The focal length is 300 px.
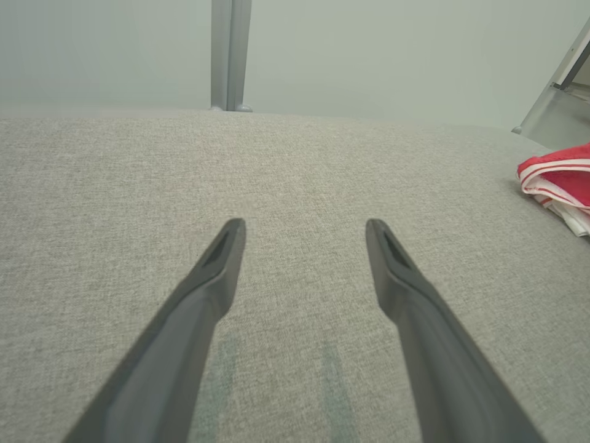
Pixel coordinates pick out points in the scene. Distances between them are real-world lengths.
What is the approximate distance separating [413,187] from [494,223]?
0.241 feet

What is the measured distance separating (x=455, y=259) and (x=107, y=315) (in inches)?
8.35

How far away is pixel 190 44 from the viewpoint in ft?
1.774

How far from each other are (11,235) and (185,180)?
0.103 meters

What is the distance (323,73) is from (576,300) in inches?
24.63

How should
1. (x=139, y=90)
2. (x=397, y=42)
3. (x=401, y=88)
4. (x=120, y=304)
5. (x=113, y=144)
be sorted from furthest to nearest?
(x=401, y=88) > (x=397, y=42) > (x=139, y=90) > (x=113, y=144) > (x=120, y=304)

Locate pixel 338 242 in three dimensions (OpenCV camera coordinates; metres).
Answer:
(0.029, 0.013, 0.198)

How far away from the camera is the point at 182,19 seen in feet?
1.671

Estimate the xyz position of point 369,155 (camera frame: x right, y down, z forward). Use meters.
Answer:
(0.077, -0.068, 0.302)

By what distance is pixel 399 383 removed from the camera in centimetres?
14.2

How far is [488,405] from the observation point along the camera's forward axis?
0.051 meters

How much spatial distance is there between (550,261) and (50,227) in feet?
1.153

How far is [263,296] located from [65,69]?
1.998 ft

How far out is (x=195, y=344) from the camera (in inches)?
2.84

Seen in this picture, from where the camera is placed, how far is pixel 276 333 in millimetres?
147

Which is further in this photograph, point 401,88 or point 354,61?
point 401,88

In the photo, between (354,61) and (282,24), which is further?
(354,61)

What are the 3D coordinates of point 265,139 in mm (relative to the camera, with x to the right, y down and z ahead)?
(-28, -82, 292)

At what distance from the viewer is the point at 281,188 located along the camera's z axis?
231 mm

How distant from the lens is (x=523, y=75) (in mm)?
834

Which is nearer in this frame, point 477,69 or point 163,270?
point 163,270

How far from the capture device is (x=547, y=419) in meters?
0.144

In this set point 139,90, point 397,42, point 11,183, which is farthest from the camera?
point 397,42
